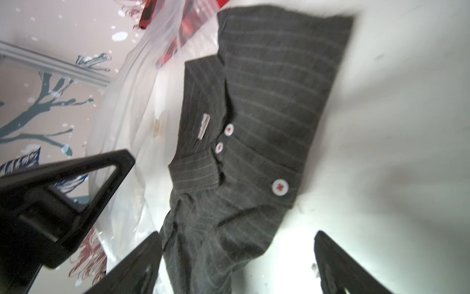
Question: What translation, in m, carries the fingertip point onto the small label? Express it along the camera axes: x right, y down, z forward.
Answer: (-0.038, -0.086, 0.125)

